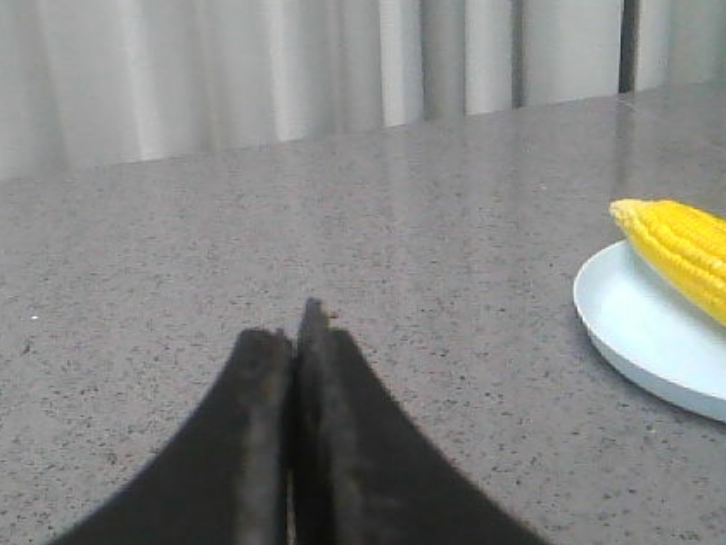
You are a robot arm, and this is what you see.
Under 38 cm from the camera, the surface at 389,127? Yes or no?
No
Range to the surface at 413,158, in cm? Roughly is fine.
74
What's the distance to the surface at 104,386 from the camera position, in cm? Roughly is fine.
45
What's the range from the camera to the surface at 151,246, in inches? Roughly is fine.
24
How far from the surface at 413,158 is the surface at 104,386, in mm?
375
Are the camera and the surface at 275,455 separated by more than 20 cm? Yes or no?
No
